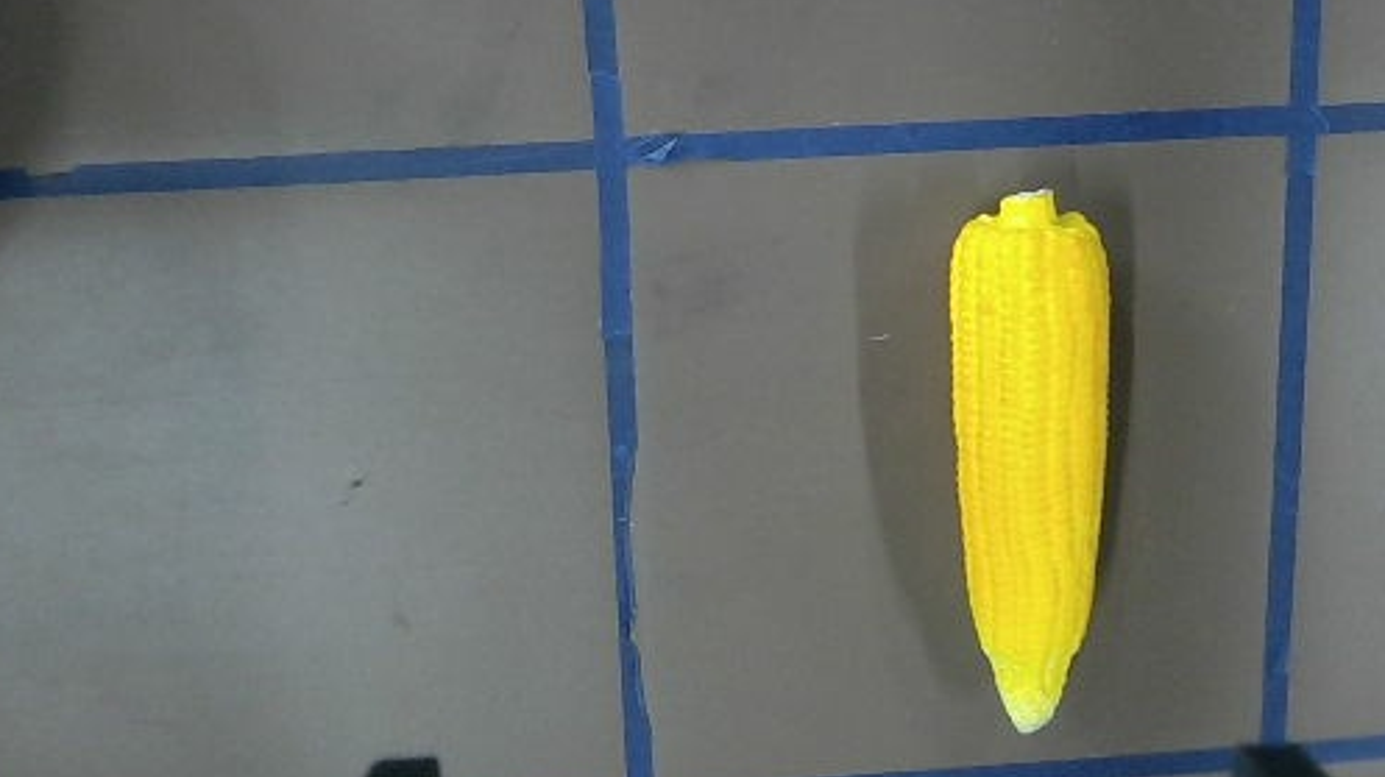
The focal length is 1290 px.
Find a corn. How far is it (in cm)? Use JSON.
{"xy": [1026, 263], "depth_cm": 40.2}
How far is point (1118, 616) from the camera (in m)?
0.47
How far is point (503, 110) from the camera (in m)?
0.43
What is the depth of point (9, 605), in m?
0.45
